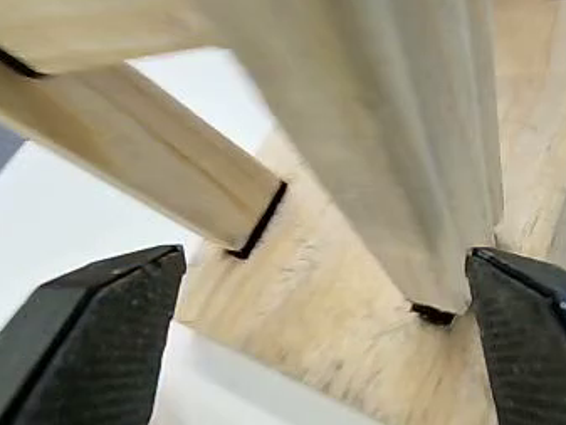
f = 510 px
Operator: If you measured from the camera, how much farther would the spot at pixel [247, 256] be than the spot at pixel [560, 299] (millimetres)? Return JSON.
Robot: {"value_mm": 148}
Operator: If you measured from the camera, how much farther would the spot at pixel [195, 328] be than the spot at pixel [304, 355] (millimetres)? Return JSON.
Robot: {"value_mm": 38}
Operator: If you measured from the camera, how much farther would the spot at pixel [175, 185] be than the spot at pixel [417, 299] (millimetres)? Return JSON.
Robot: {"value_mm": 57}
